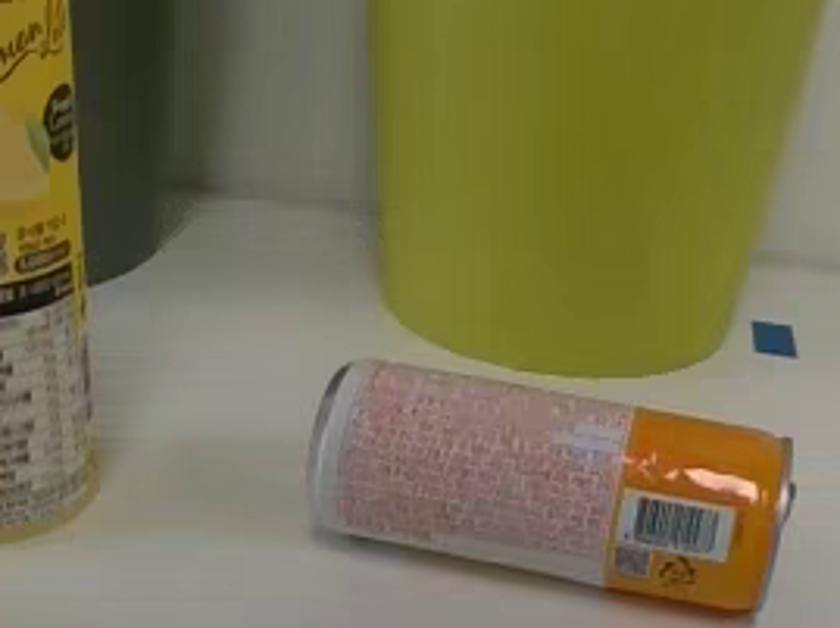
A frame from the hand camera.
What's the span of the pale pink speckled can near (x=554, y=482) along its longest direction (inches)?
5.2 in.
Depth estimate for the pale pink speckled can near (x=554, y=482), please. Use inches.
About 13.2 in from the camera.
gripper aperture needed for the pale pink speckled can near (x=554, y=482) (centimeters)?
5.3 cm or so.
